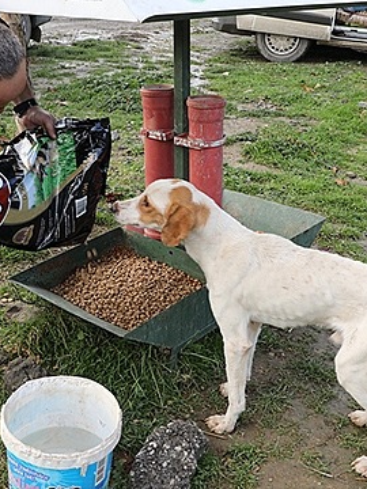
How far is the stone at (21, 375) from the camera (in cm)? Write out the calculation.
Endpoints: (4, 386), (45, 368)
Real span ≈ 22.4 cm
Apparent span = √((45 - 4)² + (386 - 368)²) = 45 px
Focal length ≈ 670 px
Depth = focal length × real span / apparent span = 670 × 22.4 / 45 = 333.5 cm
